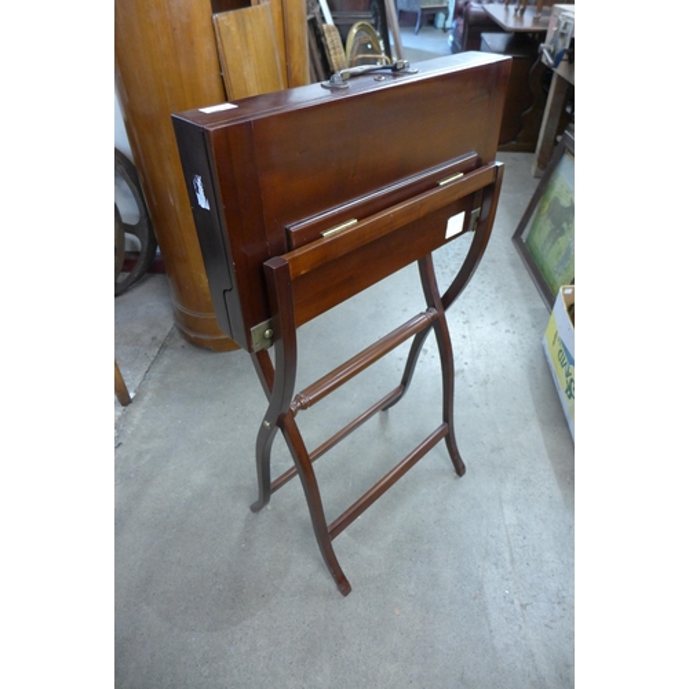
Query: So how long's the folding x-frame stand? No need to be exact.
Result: 786 millimetres.
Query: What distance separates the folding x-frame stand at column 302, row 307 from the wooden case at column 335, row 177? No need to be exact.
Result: 231 millimetres.
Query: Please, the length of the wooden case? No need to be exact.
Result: 569 millimetres.
